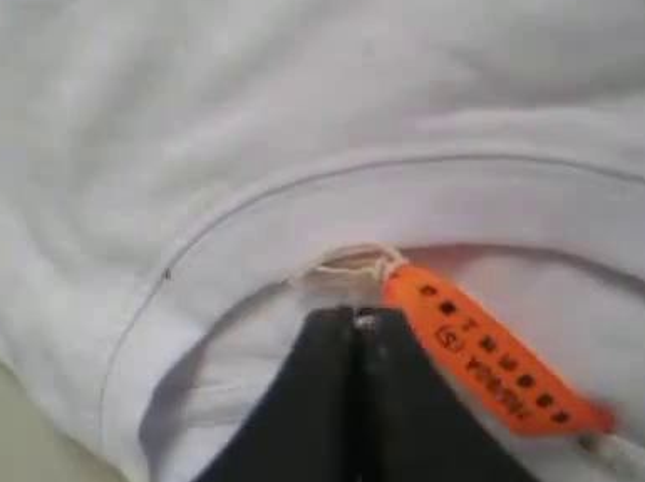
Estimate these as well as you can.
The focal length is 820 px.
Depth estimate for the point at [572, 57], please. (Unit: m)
~0.141 meters.
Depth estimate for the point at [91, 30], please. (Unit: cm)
~18.5 centimeters.
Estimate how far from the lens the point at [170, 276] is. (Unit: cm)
~20.1 centimeters.
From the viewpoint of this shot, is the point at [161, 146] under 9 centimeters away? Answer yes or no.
No.
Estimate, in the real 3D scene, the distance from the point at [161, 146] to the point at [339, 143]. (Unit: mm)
~45 millimeters.
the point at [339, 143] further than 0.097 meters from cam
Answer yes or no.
Yes.
